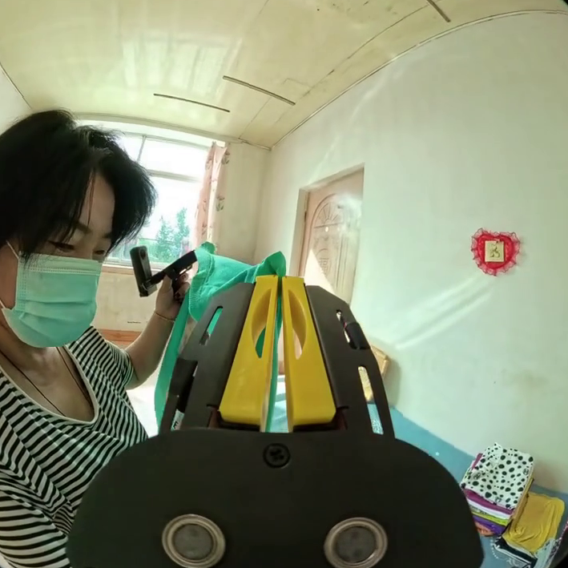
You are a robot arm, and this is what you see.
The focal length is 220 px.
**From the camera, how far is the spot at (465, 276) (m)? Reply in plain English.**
1.01 m.

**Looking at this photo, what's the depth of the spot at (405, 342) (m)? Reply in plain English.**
1.30 m, roughly.

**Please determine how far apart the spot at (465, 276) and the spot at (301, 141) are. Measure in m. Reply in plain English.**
That's roughly 2.40 m.

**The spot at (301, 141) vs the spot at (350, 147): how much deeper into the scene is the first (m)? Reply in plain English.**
It's 0.68 m farther away.

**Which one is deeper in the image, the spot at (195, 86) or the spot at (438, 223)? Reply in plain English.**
The spot at (195, 86), by depth.

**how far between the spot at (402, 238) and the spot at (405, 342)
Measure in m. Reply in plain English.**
0.69 m

